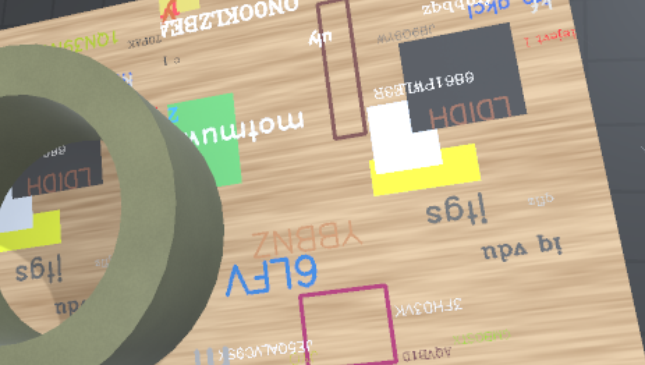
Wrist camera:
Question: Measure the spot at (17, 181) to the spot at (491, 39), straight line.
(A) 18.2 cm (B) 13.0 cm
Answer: (A) 18.2 cm

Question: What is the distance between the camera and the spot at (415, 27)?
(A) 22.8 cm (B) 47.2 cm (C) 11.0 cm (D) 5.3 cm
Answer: (A) 22.8 cm

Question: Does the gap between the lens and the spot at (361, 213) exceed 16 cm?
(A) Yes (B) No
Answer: (A) Yes

